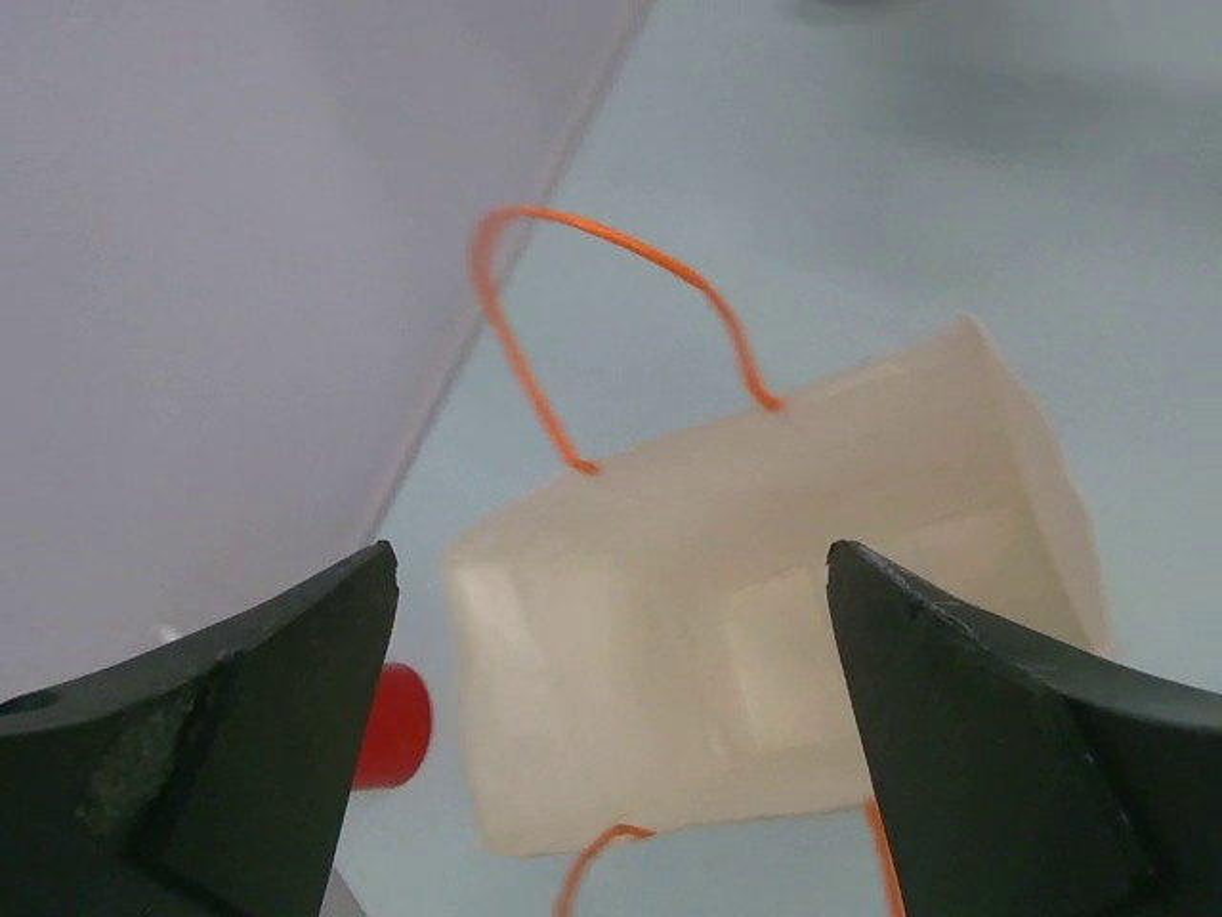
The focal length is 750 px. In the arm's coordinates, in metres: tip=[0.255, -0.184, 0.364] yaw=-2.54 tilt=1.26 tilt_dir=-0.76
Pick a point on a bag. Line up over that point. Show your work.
Bag: at (764, 612)
Going straight down, the gripper lands at: (950, 652)
Gap right in the picture: about -0.111 m
Gap up in the picture: about 0.031 m
Picture right, in the arm's axes = (cos(yaw), sin(yaw)) = (cos(-2.54), sin(-2.54)) = (-0.824, -0.566)
Picture up, in the arm's axes = (-sin(yaw), cos(yaw)) = (0.566, -0.824)
Move = gap right * picture right + gap up * picture up = -0.111 * (-0.824, -0.566) + 0.031 * (0.566, -0.824) = (0.109, 0.037) m
Target = tip + move = (0.255, -0.184) + (0.109, 0.037) = (0.364, -0.147) m
Length of the move = sqrt(0.109^2 + 0.037^2) = 0.115 m
Lined up already (within 0.02 m)? 0.115 >= 0.02, so no
